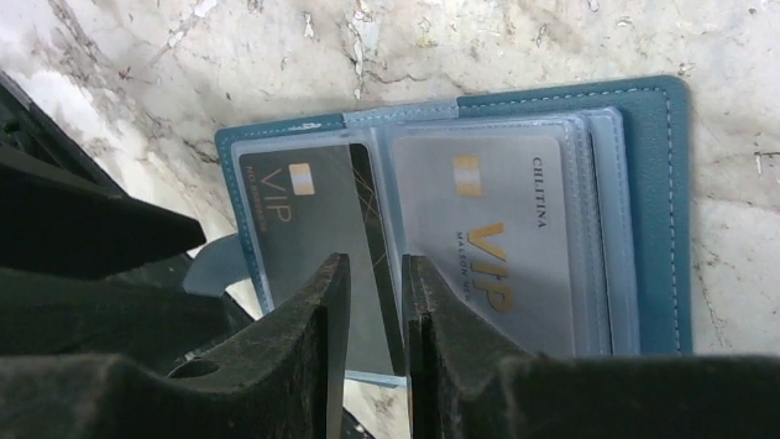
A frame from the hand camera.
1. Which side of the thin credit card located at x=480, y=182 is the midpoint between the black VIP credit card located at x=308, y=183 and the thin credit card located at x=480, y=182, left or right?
left
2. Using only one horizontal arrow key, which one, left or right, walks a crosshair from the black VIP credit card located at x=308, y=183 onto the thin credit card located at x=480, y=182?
right
